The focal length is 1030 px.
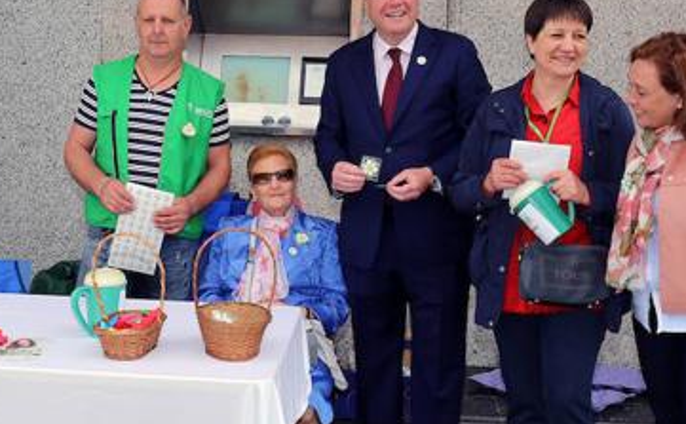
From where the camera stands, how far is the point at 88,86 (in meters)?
3.33

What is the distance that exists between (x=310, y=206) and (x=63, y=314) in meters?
2.03

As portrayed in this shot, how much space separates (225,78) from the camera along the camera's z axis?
14.1 ft

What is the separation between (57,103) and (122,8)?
520mm

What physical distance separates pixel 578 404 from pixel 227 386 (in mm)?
1223

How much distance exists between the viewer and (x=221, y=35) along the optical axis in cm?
431

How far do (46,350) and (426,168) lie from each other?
132cm

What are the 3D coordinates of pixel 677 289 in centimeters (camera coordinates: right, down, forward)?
(83, 19, 263)

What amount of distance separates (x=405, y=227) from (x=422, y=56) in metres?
0.52

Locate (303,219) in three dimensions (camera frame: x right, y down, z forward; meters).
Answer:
(-0.13, 0.02, 3.33)

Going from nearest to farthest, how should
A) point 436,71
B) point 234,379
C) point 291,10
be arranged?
point 234,379 → point 436,71 → point 291,10

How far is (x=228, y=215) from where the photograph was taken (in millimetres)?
3496

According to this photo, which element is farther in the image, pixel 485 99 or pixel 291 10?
pixel 291 10

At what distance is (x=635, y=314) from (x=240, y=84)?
2.05 metres

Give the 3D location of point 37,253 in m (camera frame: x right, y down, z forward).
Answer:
(-1.41, 0.19, 4.65)

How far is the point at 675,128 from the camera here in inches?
106

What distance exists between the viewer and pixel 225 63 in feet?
14.1

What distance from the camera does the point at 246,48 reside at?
14.0ft

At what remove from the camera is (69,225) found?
15.2ft

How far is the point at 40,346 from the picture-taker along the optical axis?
231 centimetres

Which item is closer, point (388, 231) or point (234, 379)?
point (234, 379)

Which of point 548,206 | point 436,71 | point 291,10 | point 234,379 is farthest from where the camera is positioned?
point 291,10
